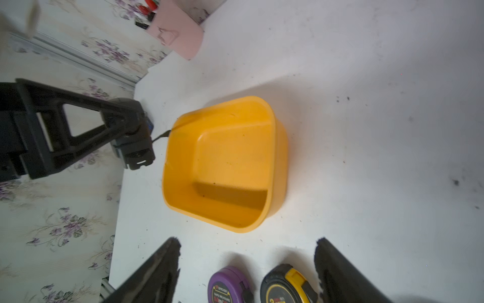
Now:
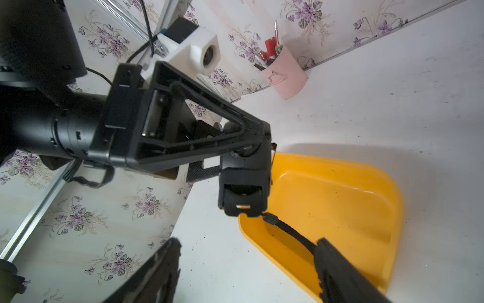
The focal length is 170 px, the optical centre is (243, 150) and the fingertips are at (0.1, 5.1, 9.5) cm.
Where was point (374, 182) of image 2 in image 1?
[262, 112]
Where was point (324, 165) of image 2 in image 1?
[225, 112]
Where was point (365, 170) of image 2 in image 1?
[251, 102]
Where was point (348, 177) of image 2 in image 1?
[245, 116]
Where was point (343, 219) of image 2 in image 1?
[252, 155]
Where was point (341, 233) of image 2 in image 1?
[254, 168]
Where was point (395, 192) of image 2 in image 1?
[269, 112]
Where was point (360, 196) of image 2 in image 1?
[260, 130]
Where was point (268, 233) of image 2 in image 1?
[199, 196]
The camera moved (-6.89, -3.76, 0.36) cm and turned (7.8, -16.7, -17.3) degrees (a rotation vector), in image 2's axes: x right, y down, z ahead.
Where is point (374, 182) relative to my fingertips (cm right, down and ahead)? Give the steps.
Match in image 1: (262, 112)
Lens distortion: small
With the camera's turn undone = (262, 112) rotated by (-7.8, 16.7, 17.3) degrees = (322, 149)
Parallax in x = 322 - 374 = -52 px
Pixels from centre = 322 - 243 = 79 px
Depth = (focal length * move right - pixels from centre * move ahead) / parallax = (170 * (-6.89) - 79 * 0.36) / (-52) = (-1171.3 - 28.44) / (-52) = -1199.74 / (-52) = 23.1 cm
Right of the camera ≈ 17.9 cm
Down from the camera ≈ 4.0 cm
From the fingertips = (right, down, depth) - fingertips = (17.9, 4.0, 23.1) - (0.1, 5.1, 9.5) = (17.8, -1.1, 13.6) cm
Between the fingers? no
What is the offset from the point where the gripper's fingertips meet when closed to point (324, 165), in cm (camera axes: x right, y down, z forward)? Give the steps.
Match in image 1: (225, 112)
Lens distortion: small
With the camera's turn undone = (225, 112) rotated by (-7.8, 16.7, 17.3) degrees = (283, 139)
Parallax in x = 283 - 324 = -41 px
Pixels from centre = 283 - 243 = 40 px
Depth = (focal length * move right - pixels from centre * move ahead) / parallax = (170 * (-6.89) - 40 * 0.36) / (-41) = (-1171.3 - 14.4) / (-41) = -1185.7 / (-41) = 28.9 cm
Right of the camera ≈ 13.7 cm
Down from the camera ≈ 2.3 cm
From the fingertips = (right, down, depth) - fingertips = (13.7, 2.3, 28.9) - (0.1, 5.1, 9.5) = (13.6, -2.8, 19.4) cm
Between the fingers? no
